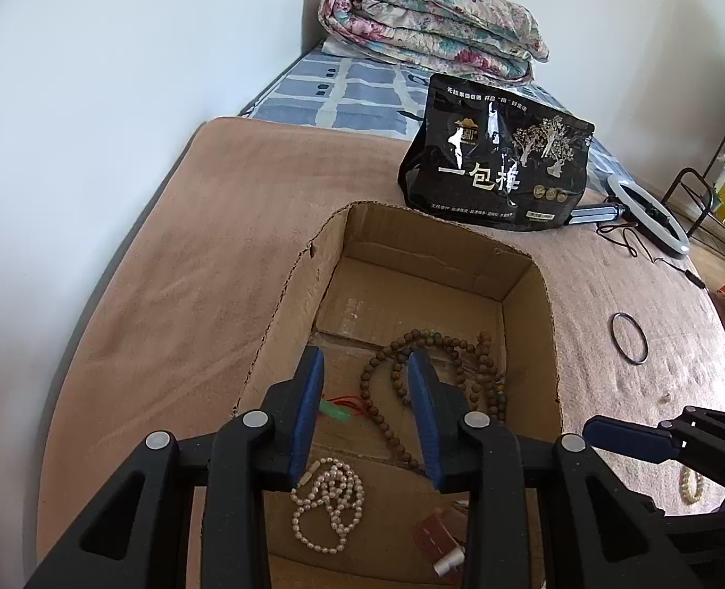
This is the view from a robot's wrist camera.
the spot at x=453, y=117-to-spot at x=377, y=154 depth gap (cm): 12.3
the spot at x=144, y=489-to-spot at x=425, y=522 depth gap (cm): 11.6
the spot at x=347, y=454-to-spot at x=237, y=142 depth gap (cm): 18.4
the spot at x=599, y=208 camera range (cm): 40.7
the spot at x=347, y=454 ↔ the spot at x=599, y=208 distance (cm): 49.9
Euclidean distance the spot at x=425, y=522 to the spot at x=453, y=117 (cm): 34.3
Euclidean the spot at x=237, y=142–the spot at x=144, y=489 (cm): 41.9
